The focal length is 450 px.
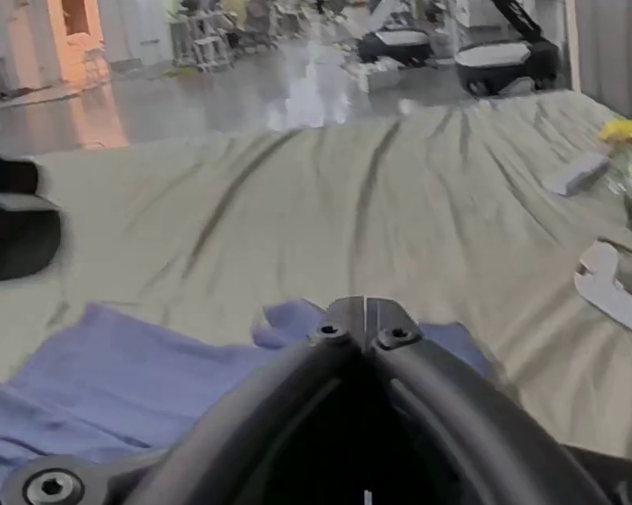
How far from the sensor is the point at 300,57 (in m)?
5.354

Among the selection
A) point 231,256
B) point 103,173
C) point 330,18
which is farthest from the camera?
point 330,18

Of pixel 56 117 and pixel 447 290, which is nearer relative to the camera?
pixel 447 290

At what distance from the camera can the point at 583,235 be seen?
576mm

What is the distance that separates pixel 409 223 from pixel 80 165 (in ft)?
3.237

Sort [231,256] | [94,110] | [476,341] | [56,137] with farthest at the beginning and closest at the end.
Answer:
[94,110] → [56,137] → [231,256] → [476,341]

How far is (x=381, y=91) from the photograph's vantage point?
3.393 meters

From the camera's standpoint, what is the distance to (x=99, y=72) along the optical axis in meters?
6.217

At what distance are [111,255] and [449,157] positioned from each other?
66.6 cm

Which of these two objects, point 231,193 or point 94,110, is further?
point 94,110

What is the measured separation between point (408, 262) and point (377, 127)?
0.592m

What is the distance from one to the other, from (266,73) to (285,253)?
4685mm

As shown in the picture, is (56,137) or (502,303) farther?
(56,137)

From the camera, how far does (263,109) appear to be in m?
3.566

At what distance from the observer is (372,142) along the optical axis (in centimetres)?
103.0

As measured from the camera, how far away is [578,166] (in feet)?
2.318

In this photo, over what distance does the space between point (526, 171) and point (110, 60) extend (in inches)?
293.21

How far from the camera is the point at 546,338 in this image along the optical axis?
45.0cm

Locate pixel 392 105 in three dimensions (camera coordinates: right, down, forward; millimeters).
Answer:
(535, -1025, 3030)

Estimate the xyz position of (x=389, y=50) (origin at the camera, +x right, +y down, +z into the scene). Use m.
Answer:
(0.652, -1.800, 3.752)

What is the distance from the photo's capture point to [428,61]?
3888mm

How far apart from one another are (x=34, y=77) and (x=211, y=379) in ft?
26.984

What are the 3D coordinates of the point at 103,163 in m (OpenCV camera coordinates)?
(-0.603, -0.216, 1.189)
